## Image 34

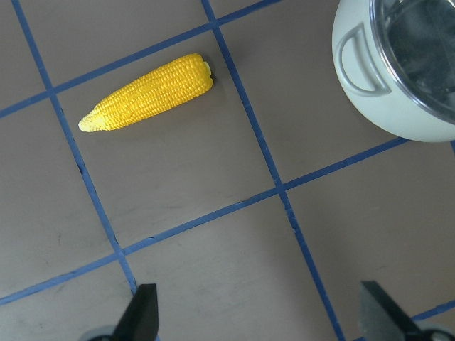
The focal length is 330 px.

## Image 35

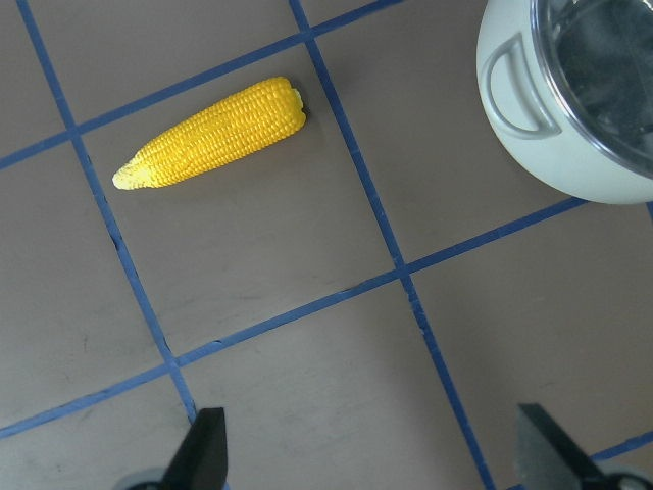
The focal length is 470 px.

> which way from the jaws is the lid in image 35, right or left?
Right.
